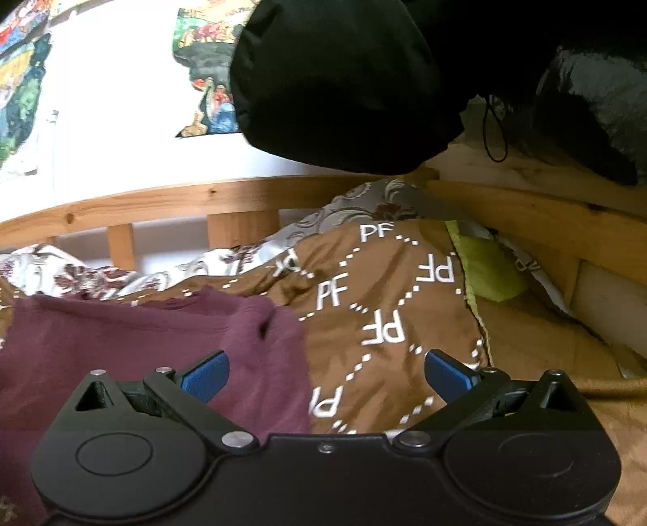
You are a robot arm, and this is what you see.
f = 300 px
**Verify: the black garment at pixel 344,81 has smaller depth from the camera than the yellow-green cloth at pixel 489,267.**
yes

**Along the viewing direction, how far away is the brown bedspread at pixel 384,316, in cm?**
roughly 22.7 centimeters

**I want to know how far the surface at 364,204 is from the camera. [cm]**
roughly 36.6 centimeters

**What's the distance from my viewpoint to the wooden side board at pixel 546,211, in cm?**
roughly 26.0 centimeters

